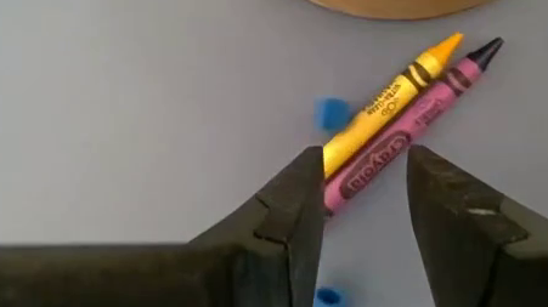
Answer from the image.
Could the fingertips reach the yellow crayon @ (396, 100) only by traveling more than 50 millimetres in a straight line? No
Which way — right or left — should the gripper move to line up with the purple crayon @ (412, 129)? Right
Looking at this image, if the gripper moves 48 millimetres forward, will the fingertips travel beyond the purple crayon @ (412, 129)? Yes
